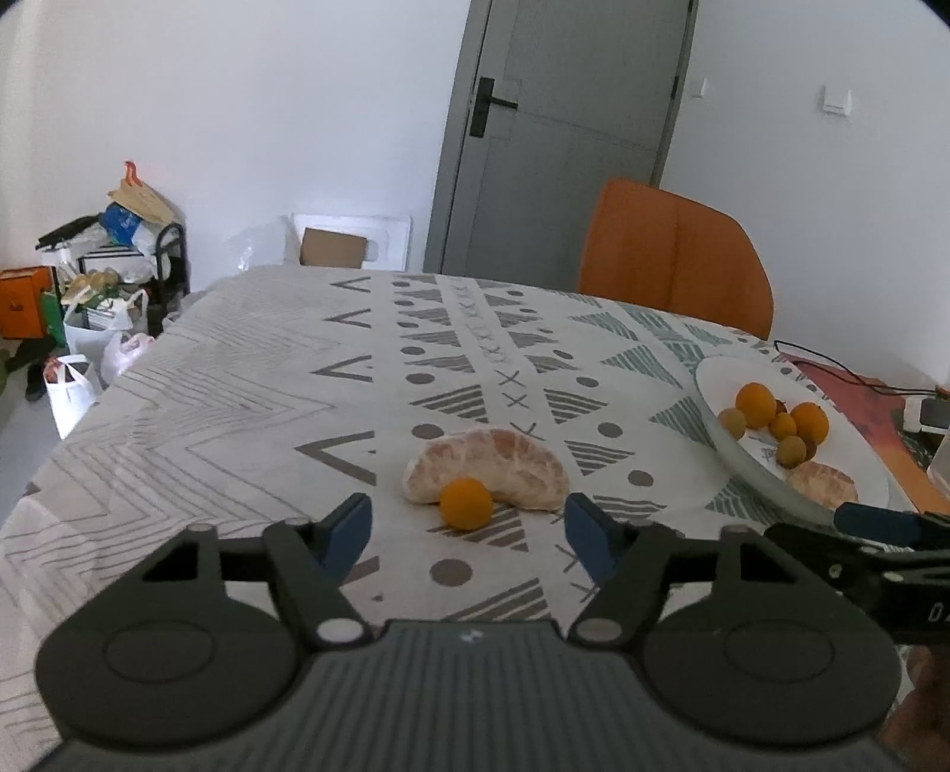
- the small orange fruit at (x=466, y=508) est. width: 25 mm.
- the small orange fruit at (x=466, y=508) depth value: 199 mm.
